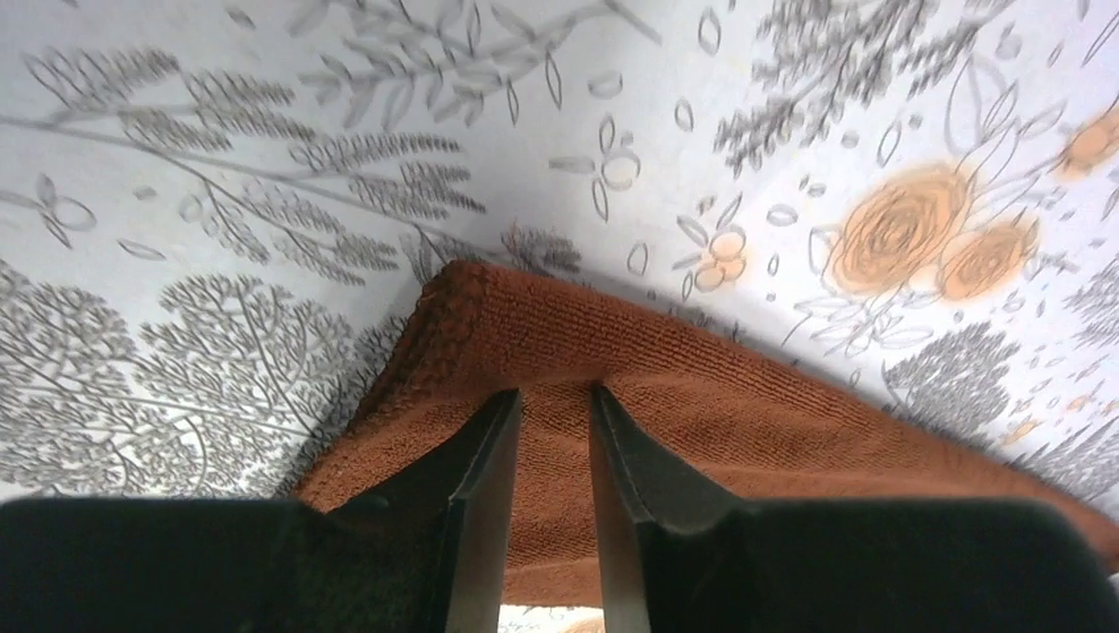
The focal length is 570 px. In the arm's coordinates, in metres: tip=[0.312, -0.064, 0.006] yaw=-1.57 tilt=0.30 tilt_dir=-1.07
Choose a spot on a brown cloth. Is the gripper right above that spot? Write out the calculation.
Brown cloth: pixel (779, 434)
Spot straight below the gripper: (552, 396)
Error right in the image ~ 0.076 m
Error up in the image ~ -0.038 m
Image right, in the arm's axes = (cos(yaw), sin(yaw)) = (cos(-1.57), sin(-1.57)) = (0.001, -1.000)
Image up, in the arm's axes = (-sin(yaw), cos(yaw)) = (1.000, 0.001)
Move = error right * image right + error up * image up = 0.076 * (0.001, -1.000) + (-0.038) * (1.000, 0.001) = (-0.038, -0.076) m
Goal = tip + move = (0.312, -0.064) + (-0.038, -0.076) = (0.274, -0.140) m
Length of the move = sqrt((-0.038)**2 + (-0.076)**2) = 0.085 m
Lined up (within 0.02 m)? 0.085 >= 0.02, so no
